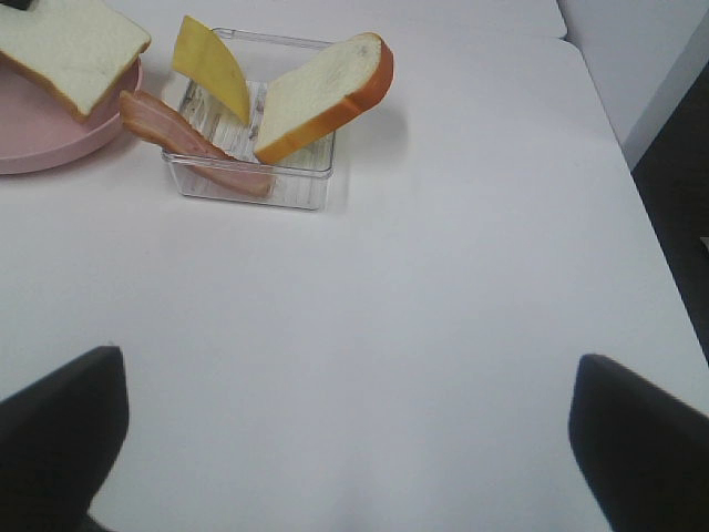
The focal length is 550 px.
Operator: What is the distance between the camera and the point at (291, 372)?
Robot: 36.7 cm.
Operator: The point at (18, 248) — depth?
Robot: 41.2 cm.
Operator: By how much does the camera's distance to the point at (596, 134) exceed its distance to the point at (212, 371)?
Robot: 18.9 cm.
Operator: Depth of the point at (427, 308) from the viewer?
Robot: 40.8 cm.
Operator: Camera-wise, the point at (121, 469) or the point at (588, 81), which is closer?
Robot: The point at (121, 469).
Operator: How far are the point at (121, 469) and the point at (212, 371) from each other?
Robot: 7.4 cm.
